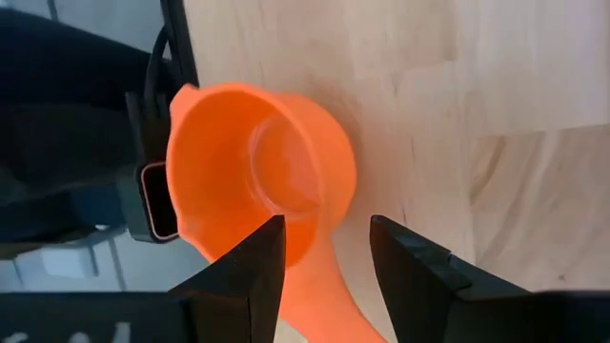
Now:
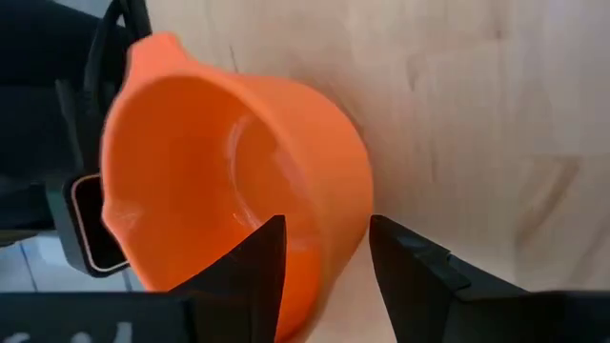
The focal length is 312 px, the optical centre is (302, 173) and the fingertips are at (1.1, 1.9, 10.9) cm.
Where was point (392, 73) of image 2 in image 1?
[381, 85]
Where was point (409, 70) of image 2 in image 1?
[393, 82]
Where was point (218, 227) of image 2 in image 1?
[247, 208]
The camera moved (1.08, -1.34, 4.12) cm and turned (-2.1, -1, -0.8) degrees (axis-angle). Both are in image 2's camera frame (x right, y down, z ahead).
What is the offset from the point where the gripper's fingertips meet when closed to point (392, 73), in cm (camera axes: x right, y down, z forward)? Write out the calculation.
Same point in image 1: (381, 85)
Lens distortion: small
Without the rotation = (381, 85) rotated by (2.1, 1, 0.8) degrees = (389, 73)
Parallax in x = 389 − 392 = -3 px, too small to triangulate
Depth ≈ 10.2 cm
Right of the camera = (x − centre x) × depth ÷ focal length = (392 − 302) × 10.2 ÷ 312 = 2.9 cm
Down from the camera = (y − centre y) × depth ÷ focal length = (73 − 173) × 10.2 ÷ 312 = -3.3 cm
From the fingertips = (right, down, depth) − fingertips = (2.9, -3.3, 10.2) − (1.1, 1.9, 10.9) = (1.8, -5.2, -0.7) cm
Between the fingers? no
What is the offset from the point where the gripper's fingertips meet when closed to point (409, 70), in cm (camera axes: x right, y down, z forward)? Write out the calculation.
Same point in image 1: (393, 82)
Lens distortion: small
Without the rotation = (393, 82) rotated by (2.1, 1, 0.8) degrees = (401, 70)
Parallax in x = 401 − 409 = -8 px, too small to triangulate
Depth ≈ 9.9 cm
Right of the camera = (x − centre x) × depth ÷ focal length = (409 − 302) × 9.9 ÷ 312 = 3.4 cm
Down from the camera = (y − centre y) × depth ÷ focal length = (70 − 173) × 9.9 ÷ 312 = -3.3 cm
From the fingertips = (right, down, depth) − fingertips = (3.4, -3.3, 9.9) − (1.1, 1.9, 10.9) = (2.3, -5.2, -1.0) cm
Between the fingers? no
